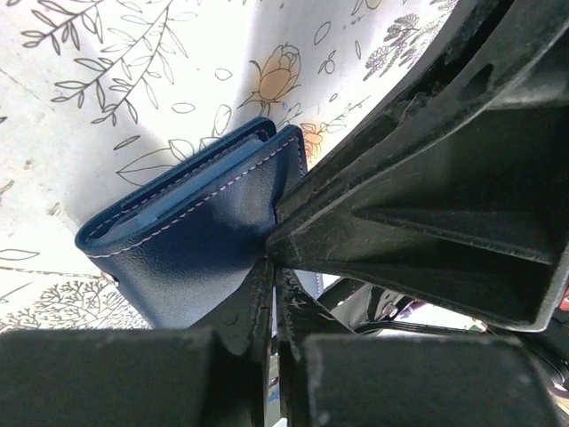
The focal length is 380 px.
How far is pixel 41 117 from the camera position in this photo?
88mm

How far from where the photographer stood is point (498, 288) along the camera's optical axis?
0.107 meters

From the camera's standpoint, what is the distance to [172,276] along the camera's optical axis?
122mm

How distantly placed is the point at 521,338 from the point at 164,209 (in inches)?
11.20

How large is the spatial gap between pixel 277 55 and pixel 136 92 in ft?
0.155

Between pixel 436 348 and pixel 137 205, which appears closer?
pixel 436 348

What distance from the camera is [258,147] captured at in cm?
12.5

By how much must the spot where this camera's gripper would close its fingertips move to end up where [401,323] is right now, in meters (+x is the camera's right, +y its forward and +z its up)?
(0.107, 0.184, -0.076)

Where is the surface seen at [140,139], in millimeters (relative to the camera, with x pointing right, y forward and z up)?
(-41, 108, 21)

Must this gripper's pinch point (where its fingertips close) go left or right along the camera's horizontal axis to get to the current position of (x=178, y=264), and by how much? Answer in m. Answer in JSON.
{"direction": "left", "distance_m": 0.029}

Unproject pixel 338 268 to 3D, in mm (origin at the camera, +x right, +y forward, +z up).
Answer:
(17, 122, -17)

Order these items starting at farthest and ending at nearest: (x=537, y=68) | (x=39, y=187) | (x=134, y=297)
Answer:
(x=134, y=297)
(x=39, y=187)
(x=537, y=68)

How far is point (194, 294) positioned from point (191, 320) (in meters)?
0.014

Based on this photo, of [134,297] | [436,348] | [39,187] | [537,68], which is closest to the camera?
[436,348]

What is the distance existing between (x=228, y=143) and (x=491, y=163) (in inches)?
3.01

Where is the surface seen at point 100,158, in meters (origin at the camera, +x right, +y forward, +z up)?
(-0.050, 0.103, 0.015)

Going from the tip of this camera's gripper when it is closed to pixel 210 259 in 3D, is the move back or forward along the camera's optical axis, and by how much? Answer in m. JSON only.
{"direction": "back", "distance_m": 0.019}

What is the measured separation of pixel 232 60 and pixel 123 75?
0.032m

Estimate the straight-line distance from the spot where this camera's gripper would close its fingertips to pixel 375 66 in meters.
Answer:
0.091

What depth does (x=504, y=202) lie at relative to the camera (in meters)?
0.097

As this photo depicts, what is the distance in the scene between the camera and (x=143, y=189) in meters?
0.115

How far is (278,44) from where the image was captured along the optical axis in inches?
4.73

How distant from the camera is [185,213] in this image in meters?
0.112

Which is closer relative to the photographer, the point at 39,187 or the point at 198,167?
the point at 39,187

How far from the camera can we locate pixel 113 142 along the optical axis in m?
0.103

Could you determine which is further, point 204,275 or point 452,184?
point 204,275

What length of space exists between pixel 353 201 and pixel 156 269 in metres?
0.062
